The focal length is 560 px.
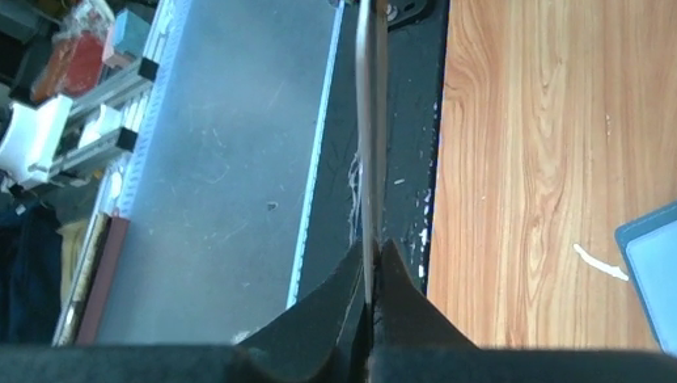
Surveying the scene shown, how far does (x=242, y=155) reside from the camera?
56.7 centimetres

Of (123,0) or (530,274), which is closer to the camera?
(530,274)

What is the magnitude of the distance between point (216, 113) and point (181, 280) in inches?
7.43

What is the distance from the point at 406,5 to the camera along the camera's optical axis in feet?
1.478

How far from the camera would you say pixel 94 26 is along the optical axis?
11.501 feet

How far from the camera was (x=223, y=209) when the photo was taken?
557mm

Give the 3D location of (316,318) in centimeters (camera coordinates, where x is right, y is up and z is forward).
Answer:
(-0.3, -2.0, 9.3)

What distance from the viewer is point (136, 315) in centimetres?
61.0

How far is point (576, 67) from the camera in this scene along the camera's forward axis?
0.324m

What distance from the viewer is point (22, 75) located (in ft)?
13.310

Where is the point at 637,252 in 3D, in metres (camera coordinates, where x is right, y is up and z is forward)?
(0.142, -0.029, 0.255)

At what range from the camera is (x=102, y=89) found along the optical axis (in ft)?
2.937

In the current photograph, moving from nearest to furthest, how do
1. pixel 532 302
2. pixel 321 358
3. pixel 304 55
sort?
pixel 321 358, pixel 532 302, pixel 304 55

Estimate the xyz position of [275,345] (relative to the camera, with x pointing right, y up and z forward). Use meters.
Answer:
(-0.009, -0.021, 0.080)

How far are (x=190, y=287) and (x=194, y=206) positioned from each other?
0.300ft

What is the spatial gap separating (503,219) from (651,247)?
91 millimetres

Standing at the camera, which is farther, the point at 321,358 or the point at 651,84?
the point at 651,84

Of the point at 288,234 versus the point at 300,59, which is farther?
the point at 300,59

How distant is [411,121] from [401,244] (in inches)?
3.68

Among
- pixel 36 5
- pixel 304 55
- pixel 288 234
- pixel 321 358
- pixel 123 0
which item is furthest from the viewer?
pixel 36 5

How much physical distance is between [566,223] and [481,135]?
3.50 inches

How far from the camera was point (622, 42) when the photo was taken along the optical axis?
0.307 m

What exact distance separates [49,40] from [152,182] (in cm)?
433.3
